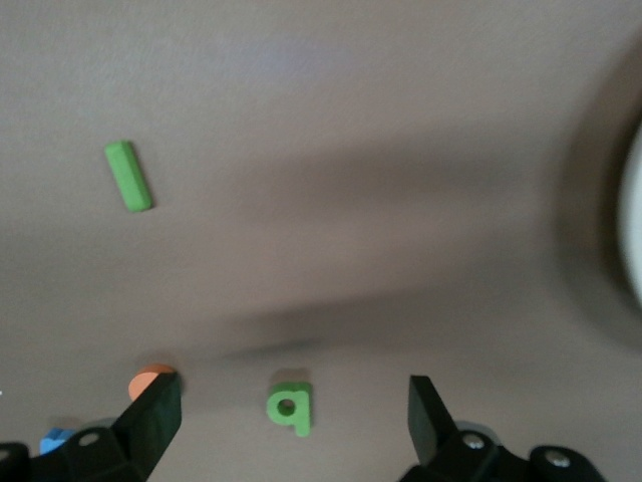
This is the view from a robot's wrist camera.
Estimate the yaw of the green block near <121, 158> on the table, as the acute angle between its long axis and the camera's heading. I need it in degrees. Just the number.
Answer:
11
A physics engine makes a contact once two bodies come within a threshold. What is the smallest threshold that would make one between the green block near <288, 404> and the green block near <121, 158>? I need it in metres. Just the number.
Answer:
0.12
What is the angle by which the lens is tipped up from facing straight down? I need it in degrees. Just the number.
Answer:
16
